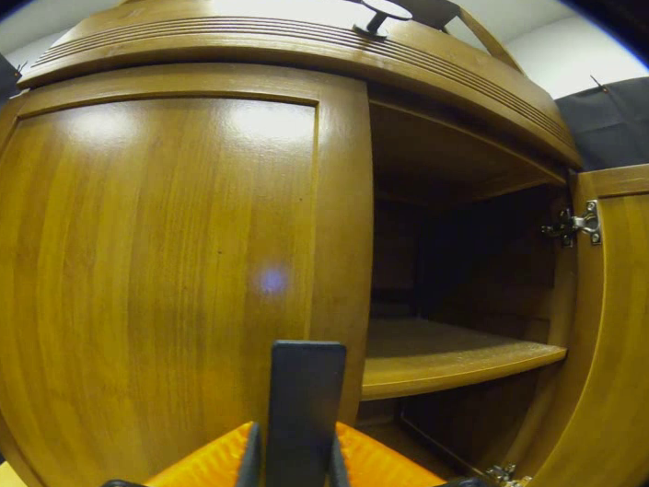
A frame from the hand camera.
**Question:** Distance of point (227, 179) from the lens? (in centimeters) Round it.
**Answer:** It's about 14 cm away.

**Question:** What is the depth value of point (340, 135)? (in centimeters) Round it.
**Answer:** 16 cm from the camera.

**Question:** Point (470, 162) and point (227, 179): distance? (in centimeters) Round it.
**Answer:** It's about 24 cm.

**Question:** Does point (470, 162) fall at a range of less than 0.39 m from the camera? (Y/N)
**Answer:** Y.

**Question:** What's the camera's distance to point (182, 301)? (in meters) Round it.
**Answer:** Its depth is about 0.12 m.

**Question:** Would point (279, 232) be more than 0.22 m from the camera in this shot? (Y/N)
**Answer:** N.

